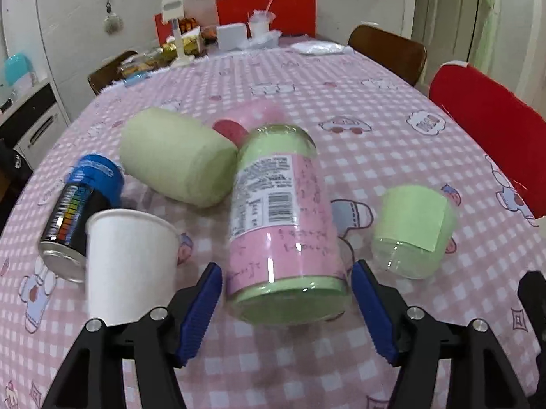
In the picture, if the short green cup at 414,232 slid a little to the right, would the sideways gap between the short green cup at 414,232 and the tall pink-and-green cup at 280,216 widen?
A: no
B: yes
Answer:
B
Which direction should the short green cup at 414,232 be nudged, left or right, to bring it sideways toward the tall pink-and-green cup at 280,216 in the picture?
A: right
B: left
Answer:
B
